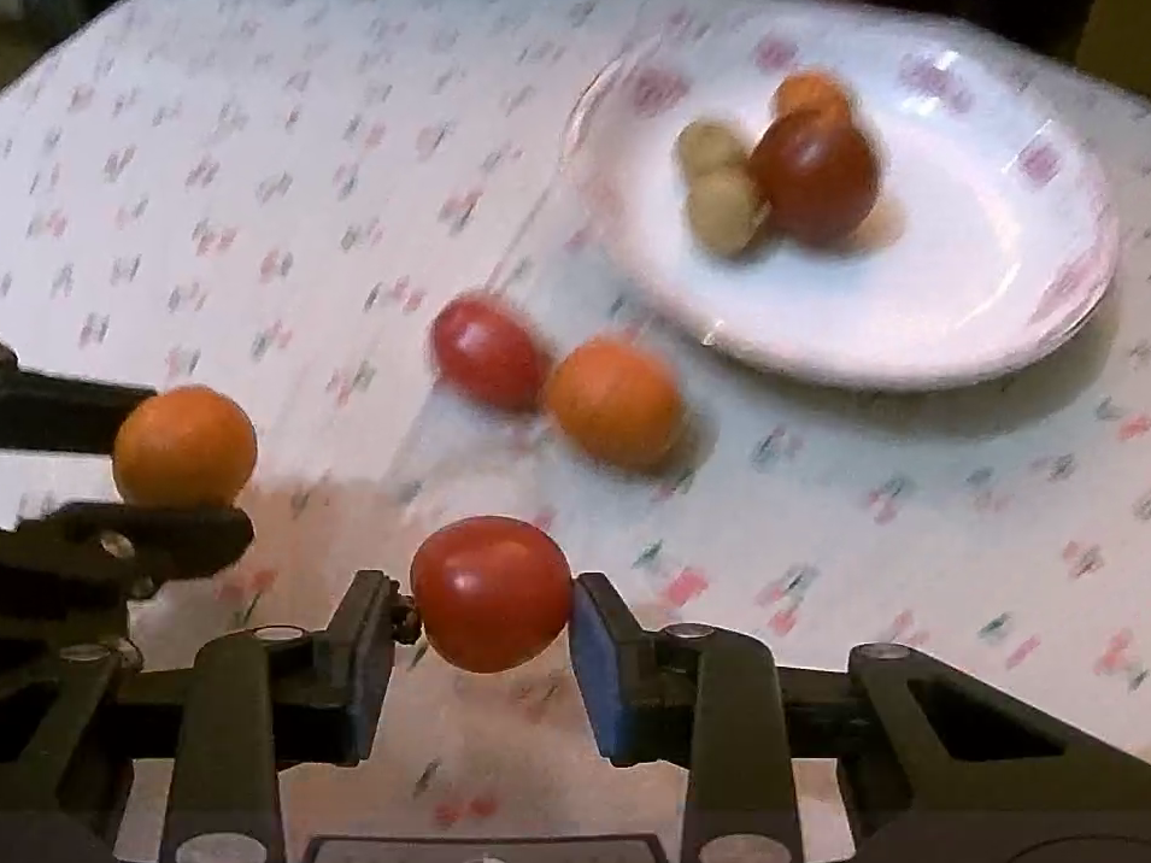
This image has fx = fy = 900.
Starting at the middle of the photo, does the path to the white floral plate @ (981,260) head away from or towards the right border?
Towards.
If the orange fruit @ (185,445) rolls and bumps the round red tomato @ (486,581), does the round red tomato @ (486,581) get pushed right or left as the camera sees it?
Right.
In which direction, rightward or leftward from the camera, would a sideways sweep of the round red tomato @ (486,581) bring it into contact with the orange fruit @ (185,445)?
Leftward.
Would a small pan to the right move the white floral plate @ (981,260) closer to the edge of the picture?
No.
